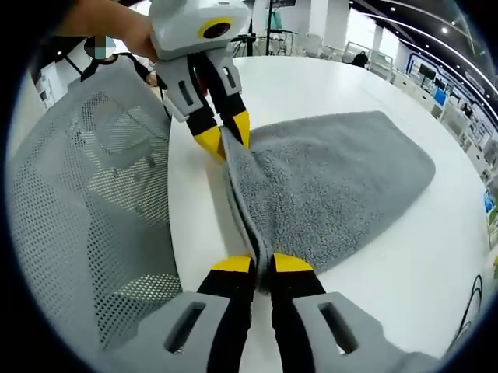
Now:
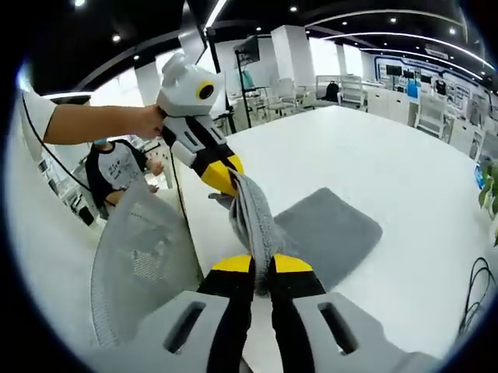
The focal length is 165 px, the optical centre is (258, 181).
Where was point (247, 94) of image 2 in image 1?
[271, 35]
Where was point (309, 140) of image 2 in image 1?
[334, 78]
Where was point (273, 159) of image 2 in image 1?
[292, 78]
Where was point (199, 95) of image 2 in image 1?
moved
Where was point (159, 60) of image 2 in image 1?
out of view
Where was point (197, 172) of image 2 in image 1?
moved
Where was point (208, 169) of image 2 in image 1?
moved
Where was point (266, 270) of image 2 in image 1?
on the gripper
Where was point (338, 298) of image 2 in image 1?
on the gripper
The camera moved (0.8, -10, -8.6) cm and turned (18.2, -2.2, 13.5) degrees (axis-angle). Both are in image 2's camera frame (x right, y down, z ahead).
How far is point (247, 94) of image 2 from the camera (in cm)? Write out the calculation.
Match in image 1: (271, 35)
Lens distortion: too large to triangulate
Estimated depth: about 230.1 cm
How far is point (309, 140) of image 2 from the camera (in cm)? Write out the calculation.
Match in image 1: (334, 78)
Lens distortion: too large to triangulate
Estimated depth: about 64.7 cm
